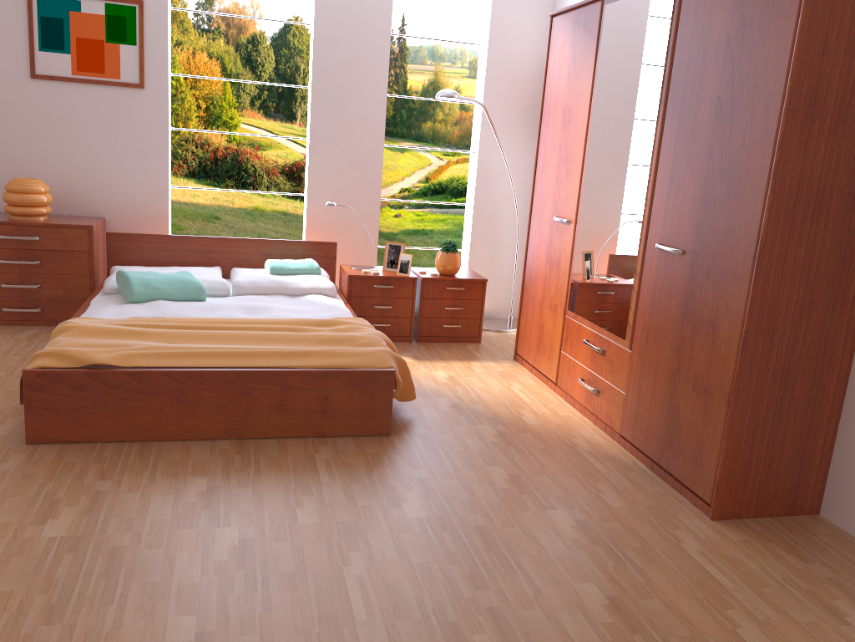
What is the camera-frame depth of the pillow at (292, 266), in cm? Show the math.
Opposite edges: (264, 268), (320, 266)
Actual span across the view ≈ 34.8 cm
Span in pixels = √((320 - 264)² + (268 - 266)²) = 56 px
Focal length ≈ 740 px
Distance = focal length · actual span / span in pixels = 740 · 34.8 / 56 = 459.9 cm
